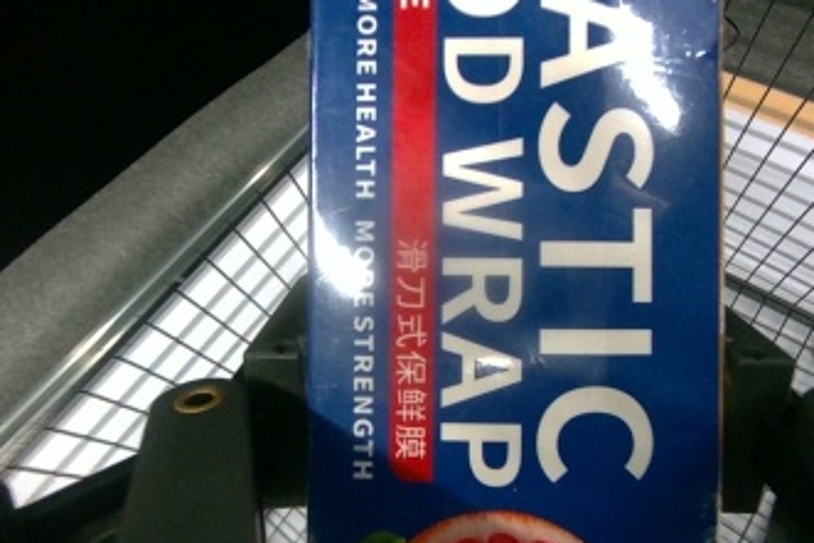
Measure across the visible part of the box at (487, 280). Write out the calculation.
Actual size ≈ 4.9 cm
Edges: (313, 280), (719, 280)
Size in the image = 719 - 313 = 406 px
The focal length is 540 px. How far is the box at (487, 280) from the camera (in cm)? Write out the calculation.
Distance = focal length · actual size / size in the image = 540 · 4.9 / 406 = 6.5 cm
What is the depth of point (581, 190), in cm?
6.3
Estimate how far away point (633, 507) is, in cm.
6.4
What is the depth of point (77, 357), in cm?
30.4
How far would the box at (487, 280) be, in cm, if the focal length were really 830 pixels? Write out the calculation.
Distance = focal length · actual size / size in the image = 830 · 4.9 / 406 = 10.0 cm
